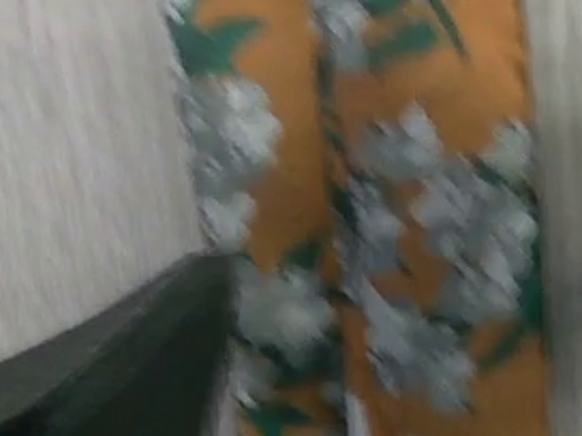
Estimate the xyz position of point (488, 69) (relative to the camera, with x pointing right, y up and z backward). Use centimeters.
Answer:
(3.0, 2.2, -12.3)

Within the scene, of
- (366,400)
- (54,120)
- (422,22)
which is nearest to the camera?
(422,22)

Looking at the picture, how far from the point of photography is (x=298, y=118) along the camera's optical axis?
0.14 m

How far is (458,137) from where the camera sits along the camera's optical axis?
0.13 metres

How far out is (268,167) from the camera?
0.468ft

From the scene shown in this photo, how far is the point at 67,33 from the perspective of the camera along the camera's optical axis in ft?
0.54

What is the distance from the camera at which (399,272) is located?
0.14 metres

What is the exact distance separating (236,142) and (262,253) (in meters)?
0.02

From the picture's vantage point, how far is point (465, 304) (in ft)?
0.44

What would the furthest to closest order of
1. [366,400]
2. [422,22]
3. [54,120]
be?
[54,120] > [366,400] > [422,22]

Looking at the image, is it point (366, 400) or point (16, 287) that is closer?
point (366, 400)

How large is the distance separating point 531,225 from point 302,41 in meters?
0.05

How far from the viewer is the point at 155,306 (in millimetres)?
121

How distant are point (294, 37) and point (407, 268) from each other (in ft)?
0.14

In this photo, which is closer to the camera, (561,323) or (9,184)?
(561,323)

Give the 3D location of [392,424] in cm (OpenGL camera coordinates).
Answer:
(1.8, -3.5, -14.5)

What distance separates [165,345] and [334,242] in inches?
1.40

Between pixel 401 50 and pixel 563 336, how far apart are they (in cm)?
6.3

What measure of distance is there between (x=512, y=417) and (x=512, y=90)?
55 mm

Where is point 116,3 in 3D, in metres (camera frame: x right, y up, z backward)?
(-0.031, 0.040, -0.160)

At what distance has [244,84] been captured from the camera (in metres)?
0.14

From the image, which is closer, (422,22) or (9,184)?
(422,22)

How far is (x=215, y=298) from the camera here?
0.473ft
